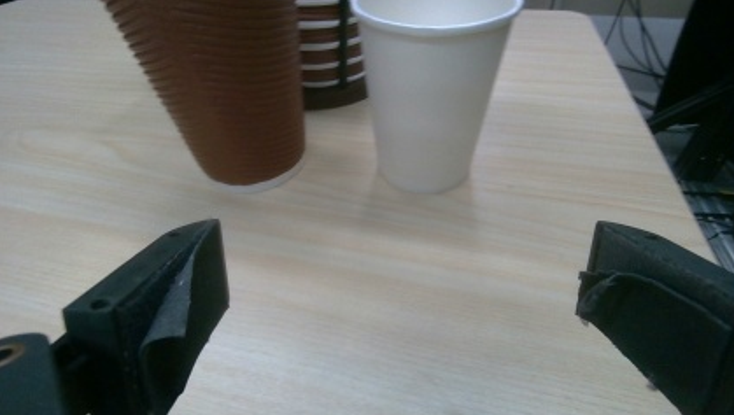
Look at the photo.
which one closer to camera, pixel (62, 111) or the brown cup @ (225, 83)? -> The brown cup @ (225, 83) is nearer the lens.
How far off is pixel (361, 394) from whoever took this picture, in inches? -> It's roughly 5.2 inches from the lens.
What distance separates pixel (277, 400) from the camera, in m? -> About 0.133 metres from the camera.
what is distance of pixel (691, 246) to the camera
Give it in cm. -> It's 17.0 centimetres away.
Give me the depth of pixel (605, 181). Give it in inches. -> Approximately 8.1 inches.
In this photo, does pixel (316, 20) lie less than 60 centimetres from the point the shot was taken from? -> yep
